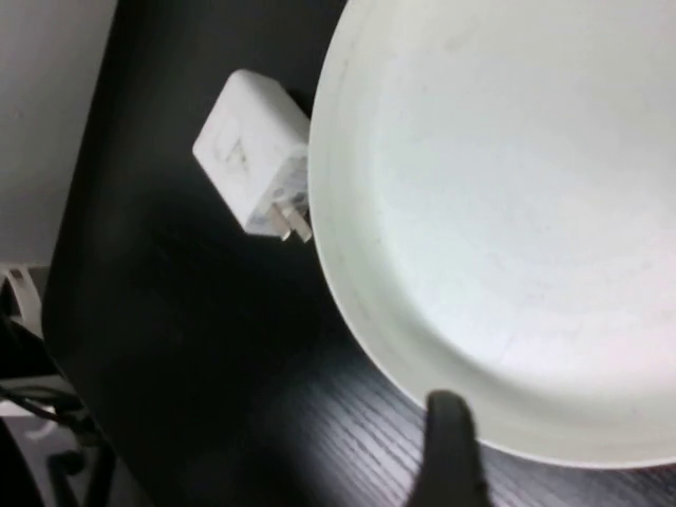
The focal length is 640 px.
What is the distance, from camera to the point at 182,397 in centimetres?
33.9

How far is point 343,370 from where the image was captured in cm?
26.5

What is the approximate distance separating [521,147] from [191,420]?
217mm

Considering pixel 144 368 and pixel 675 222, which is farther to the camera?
pixel 144 368

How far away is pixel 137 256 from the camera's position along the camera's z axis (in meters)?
0.372

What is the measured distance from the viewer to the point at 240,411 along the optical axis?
0.308 meters

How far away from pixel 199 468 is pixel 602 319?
0.220 meters

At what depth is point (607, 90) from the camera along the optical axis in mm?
196

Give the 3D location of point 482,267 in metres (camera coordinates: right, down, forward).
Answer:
(0.050, 0.000, 0.221)

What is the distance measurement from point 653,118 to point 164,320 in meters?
0.259

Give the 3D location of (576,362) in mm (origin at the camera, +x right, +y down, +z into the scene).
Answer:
(73, 29, 196)

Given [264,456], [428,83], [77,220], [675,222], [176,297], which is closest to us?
[675,222]

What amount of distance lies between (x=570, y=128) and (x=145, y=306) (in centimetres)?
25.3

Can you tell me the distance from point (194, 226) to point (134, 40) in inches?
5.07

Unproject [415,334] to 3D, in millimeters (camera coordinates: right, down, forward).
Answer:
(28, 24, 229)

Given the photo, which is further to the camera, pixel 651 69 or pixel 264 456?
pixel 264 456

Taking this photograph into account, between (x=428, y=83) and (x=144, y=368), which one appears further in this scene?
(x=144, y=368)

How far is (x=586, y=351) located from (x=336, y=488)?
0.403 ft

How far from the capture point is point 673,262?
0.181 metres

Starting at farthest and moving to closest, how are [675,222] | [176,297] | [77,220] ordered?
[77,220], [176,297], [675,222]

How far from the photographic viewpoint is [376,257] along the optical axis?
24.9 cm

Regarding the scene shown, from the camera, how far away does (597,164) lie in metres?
0.197

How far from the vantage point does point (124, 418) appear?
0.376m
